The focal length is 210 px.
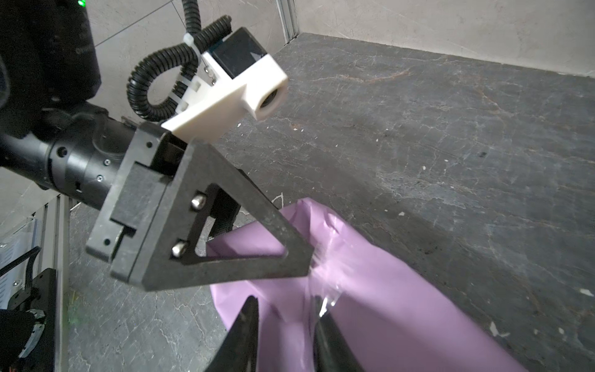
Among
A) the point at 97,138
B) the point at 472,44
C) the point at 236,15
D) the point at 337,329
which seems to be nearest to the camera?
the point at 337,329

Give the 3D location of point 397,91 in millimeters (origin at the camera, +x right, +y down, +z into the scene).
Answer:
(188, -148, 349)

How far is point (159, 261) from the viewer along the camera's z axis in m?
0.090

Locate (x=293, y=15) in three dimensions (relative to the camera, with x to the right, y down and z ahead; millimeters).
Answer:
(26, -463, 606)

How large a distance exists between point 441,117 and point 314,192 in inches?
8.15

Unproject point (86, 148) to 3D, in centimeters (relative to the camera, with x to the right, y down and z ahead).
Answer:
(-11.4, -2.0, 12.0)

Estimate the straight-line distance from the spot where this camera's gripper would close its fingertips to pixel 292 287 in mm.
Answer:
11

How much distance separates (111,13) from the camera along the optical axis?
1.330ft

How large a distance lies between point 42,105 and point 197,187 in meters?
0.098

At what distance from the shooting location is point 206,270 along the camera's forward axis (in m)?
0.098

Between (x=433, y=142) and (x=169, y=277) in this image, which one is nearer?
(x=169, y=277)

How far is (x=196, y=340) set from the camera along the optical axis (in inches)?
9.02

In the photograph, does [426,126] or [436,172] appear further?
[426,126]

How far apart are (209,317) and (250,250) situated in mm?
178

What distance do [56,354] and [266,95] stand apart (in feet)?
1.332

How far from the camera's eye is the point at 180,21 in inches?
18.77

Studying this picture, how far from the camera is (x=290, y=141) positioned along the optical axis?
35.9 centimetres

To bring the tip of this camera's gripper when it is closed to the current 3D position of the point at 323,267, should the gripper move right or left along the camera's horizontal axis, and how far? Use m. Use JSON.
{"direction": "right", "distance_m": 0.020}

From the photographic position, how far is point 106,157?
12.0 cm

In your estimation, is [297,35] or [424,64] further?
[297,35]

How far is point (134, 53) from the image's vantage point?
1.492 feet

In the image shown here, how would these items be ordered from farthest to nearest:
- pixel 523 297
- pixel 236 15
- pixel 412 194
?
pixel 236 15 → pixel 412 194 → pixel 523 297

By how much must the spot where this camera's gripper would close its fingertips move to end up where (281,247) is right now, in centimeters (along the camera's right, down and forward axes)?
(-0.1, -2.0, 1.5)

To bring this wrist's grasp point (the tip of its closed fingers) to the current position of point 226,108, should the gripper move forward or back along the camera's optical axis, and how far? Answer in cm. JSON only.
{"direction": "forward", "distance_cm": 4.6}

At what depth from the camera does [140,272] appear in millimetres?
88

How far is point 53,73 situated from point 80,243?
0.393 meters

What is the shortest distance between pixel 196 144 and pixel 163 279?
0.188ft
